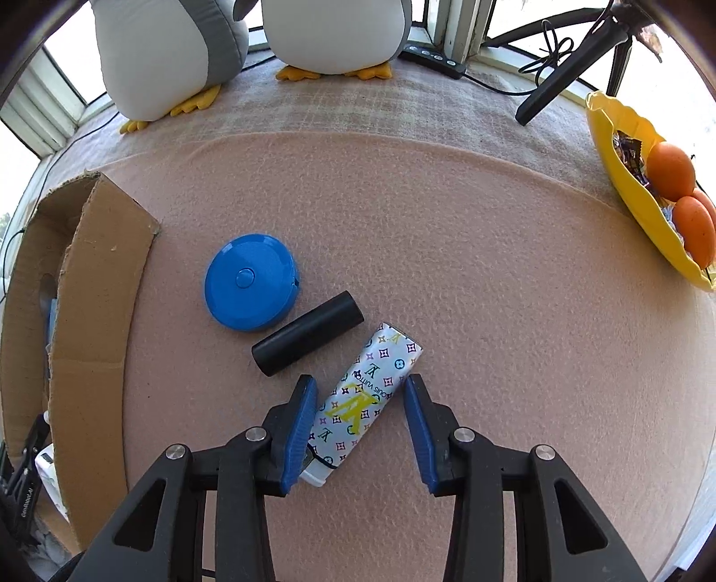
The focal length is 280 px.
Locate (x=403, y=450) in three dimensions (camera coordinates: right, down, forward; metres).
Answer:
(0.021, 0.066, 0.119)

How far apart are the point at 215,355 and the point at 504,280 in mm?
159

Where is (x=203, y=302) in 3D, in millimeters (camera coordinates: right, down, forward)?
(-87, -5, 137)

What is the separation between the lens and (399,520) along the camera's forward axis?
0.362ft

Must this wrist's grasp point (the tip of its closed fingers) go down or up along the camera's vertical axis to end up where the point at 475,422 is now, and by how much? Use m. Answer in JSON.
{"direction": "down", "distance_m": 0.018}

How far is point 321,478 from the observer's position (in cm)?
10.5

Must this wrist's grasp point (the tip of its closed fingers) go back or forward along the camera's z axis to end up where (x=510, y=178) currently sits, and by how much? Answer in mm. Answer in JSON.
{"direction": "forward", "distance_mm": 21}

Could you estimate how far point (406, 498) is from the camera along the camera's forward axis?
0.113m

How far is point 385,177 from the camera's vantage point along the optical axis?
0.150m

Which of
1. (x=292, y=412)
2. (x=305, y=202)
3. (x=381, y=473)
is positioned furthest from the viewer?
(x=305, y=202)

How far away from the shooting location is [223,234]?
145 millimetres

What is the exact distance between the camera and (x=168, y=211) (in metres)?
0.152

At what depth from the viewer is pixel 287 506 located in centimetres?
11.3

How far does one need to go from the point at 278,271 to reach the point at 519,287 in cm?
12.7

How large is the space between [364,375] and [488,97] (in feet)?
0.838

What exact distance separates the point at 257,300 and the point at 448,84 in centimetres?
24.3

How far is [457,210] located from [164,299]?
0.182m

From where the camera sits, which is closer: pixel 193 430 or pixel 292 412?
pixel 292 412

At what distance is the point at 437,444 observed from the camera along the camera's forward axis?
0.074 meters

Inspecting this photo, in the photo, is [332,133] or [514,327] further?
[332,133]

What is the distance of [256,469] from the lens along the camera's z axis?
6.4 centimetres

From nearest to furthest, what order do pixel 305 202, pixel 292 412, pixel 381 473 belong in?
pixel 292 412, pixel 381 473, pixel 305 202

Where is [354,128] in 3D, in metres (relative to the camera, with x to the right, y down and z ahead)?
(-0.004, -0.128, 0.163)

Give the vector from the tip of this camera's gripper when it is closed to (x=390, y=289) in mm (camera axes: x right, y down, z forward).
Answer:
(14, -47, 6)

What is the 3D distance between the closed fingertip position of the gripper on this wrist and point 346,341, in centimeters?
2.3

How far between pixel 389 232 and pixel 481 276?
5.4 cm

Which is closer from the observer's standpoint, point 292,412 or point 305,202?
point 292,412
